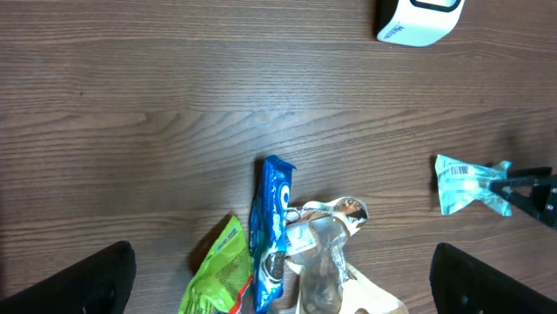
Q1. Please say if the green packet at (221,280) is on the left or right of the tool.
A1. Looks like left.

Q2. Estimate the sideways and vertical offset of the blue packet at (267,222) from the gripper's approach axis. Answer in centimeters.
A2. You'd move 1.4 cm left and 14.5 cm down.

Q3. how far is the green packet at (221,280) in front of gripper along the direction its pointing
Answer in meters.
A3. That'd be 0.150 m.

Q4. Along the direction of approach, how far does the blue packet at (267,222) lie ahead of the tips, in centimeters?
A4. 19.7 cm forward.

